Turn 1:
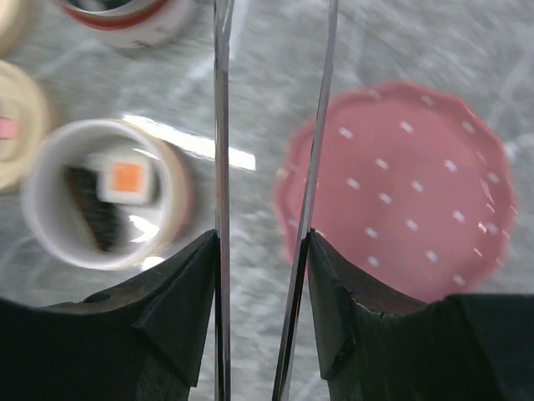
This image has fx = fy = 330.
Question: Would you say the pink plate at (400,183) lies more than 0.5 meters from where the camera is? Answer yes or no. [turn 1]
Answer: No

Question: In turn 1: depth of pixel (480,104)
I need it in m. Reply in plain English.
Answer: The distance between the camera and pixel (480,104) comes out to 0.29 meters.

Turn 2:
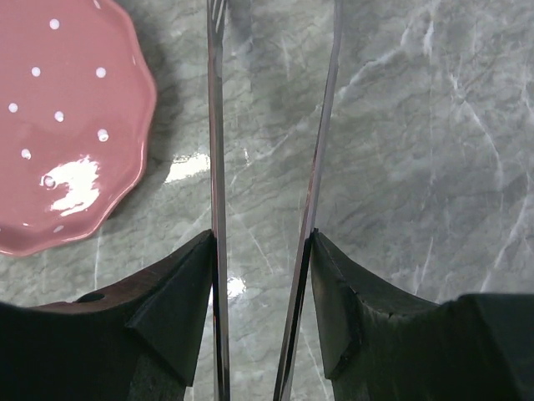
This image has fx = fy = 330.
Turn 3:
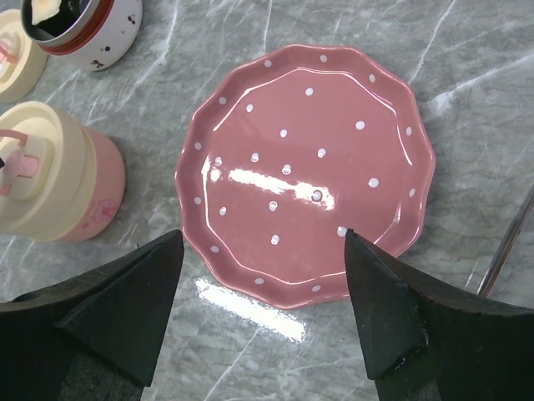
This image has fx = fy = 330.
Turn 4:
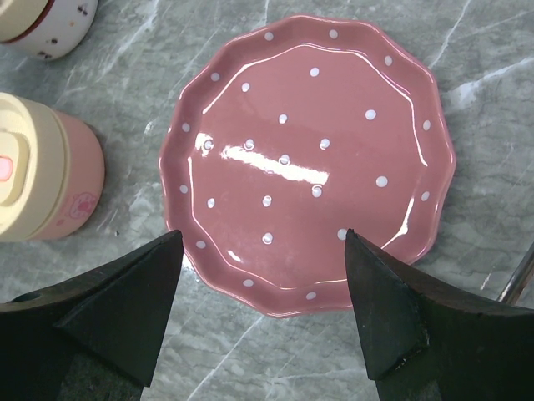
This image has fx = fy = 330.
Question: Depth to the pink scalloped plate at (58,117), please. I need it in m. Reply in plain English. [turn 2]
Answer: The pink scalloped plate at (58,117) is at a depth of 0.22 meters.

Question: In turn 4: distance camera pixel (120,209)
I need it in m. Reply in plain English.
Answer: As far as I can tell, pixel (120,209) is 0.28 meters from the camera.

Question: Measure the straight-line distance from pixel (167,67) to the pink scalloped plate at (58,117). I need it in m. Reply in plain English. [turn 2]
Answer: Going straight from pixel (167,67) to the pink scalloped plate at (58,117) covers 0.08 meters.

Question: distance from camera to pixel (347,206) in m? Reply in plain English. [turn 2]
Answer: The depth of pixel (347,206) is 0.23 meters.

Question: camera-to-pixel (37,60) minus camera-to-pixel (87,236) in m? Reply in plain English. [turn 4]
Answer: The front-to-back separation from pixel (87,236) back to pixel (37,60) is 0.05 meters.

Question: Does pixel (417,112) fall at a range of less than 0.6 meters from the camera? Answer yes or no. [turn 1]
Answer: Yes

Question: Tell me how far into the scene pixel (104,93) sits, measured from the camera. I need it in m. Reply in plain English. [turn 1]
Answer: The z-distance from the camera to pixel (104,93) is 0.29 meters.

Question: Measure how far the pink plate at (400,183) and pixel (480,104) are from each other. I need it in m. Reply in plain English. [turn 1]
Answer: The distance separating the pink plate at (400,183) and pixel (480,104) is roughly 0.10 meters.

